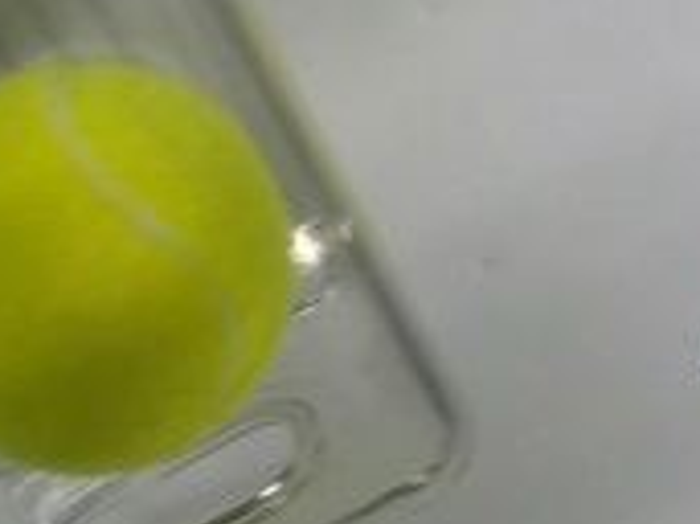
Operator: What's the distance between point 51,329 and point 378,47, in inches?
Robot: Around 3.8 in
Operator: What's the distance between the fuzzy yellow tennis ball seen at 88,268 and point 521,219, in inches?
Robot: Around 4.4 in
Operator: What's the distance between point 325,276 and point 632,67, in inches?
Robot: Around 3.0 in
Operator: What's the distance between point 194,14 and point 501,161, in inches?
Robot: Around 2.8 in
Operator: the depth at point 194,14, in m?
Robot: Around 0.168 m
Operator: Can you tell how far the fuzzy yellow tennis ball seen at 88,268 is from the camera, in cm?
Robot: Around 11.0 cm
